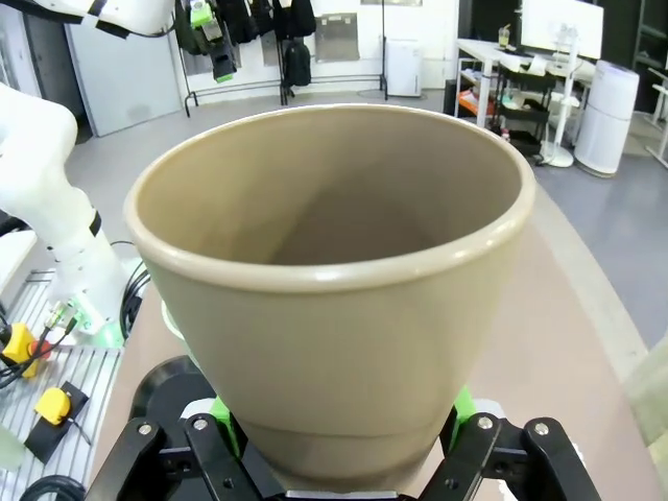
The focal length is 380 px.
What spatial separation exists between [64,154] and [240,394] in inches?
22.88

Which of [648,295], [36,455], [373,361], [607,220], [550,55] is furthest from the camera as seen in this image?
[550,55]

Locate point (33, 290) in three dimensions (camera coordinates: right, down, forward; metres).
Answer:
(-0.720, 0.067, 0.696)

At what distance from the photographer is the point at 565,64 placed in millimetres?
2162

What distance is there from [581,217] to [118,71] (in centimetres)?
426.9

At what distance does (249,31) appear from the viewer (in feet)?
9.382

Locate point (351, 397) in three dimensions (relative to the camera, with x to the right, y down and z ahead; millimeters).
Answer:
(3, 26, 71)

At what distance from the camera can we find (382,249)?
5.09 inches

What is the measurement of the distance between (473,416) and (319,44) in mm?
3910

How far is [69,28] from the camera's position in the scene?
8.382ft

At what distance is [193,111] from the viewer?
11.842ft

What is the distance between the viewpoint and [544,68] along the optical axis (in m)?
2.059

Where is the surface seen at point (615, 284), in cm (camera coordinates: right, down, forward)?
(145.6, 11.4, 158.3)

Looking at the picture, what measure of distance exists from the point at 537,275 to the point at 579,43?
8.458ft

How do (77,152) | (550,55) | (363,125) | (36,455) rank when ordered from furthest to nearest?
(77,152)
(550,55)
(36,455)
(363,125)

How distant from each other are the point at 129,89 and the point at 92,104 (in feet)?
1.554

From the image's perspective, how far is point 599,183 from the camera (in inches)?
90.41

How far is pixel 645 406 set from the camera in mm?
415

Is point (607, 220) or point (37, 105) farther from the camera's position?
point (607, 220)

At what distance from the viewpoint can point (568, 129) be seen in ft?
8.996

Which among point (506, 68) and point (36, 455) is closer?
point (36, 455)

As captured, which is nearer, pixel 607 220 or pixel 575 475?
pixel 575 475

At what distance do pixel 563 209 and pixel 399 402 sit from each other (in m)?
2.473
